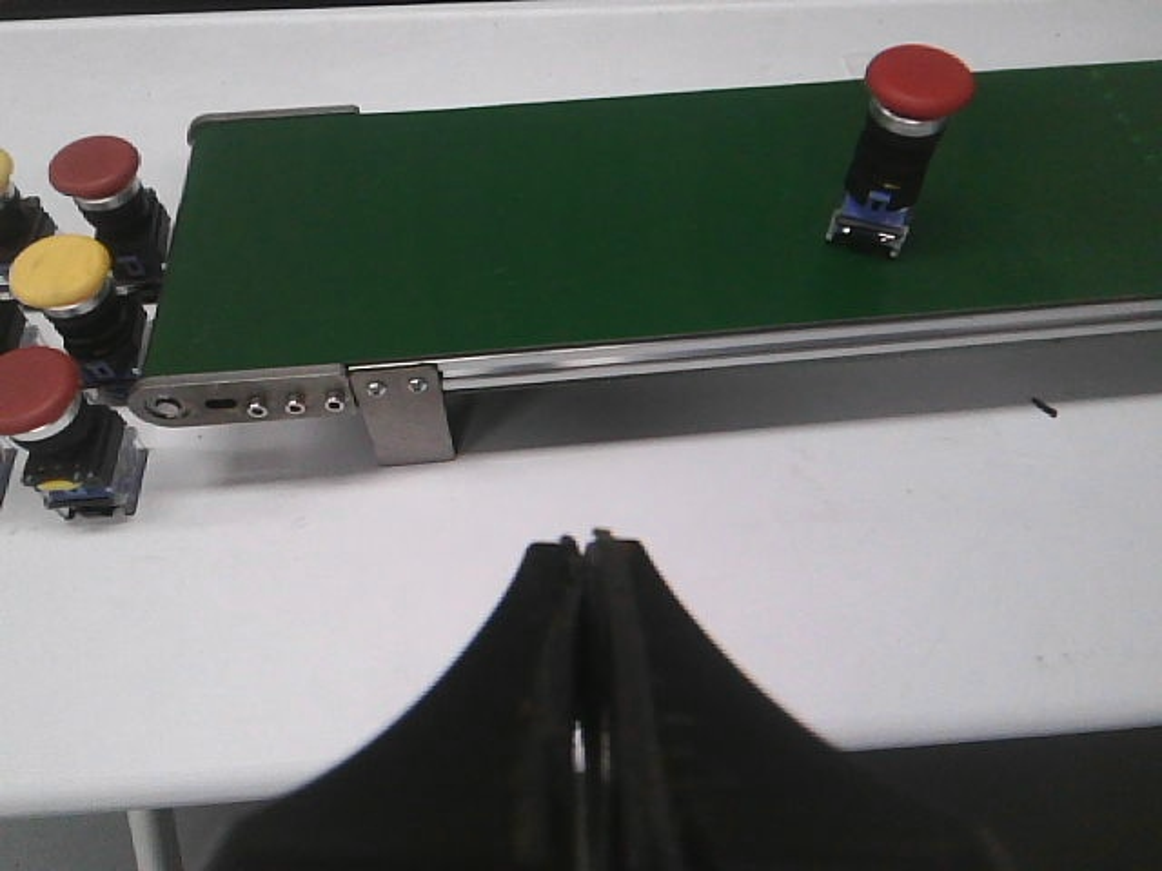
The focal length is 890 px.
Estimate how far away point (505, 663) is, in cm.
8.6
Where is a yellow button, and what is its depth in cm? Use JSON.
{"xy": [62, 271], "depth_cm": 36.2}
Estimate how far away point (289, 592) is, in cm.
36.1
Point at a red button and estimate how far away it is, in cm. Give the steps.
Location: (921, 82)
Endpoints: (866, 81), (972, 81)
Size in the image = 972 - 866 = 106 px
Actual size ≈ 3.7 cm
Depth = focal length · actual size / size in the image = 890 · 3.7 / 106 = 31.1 cm
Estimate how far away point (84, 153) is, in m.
0.40
